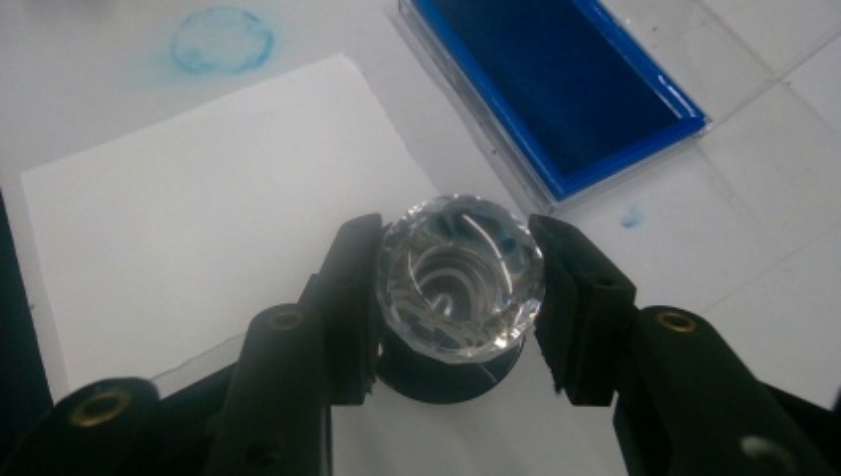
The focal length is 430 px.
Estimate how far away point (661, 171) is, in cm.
19.8
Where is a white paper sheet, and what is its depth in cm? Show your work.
Location: (187, 217)
Edge pixels: (49, 289), (407, 153)
Size in the image = √((407 - 49)² + (289 - 153)²) = 383 px
Actual size ≈ 14.8 cm
Depth = focal length · actual size / size in the image = 430 · 14.8 / 383 = 16.6 cm
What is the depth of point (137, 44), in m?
0.21
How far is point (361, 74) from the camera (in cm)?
20.8
